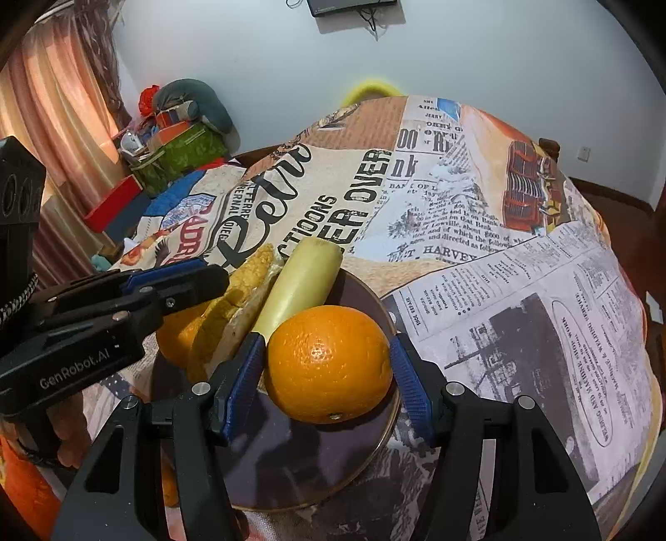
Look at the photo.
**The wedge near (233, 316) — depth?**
~5.7 inches

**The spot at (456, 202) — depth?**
~9.5 inches

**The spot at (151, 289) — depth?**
~3.9 inches

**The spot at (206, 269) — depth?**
~5.0 inches

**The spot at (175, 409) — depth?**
~2.4 inches

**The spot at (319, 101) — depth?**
~45.4 inches

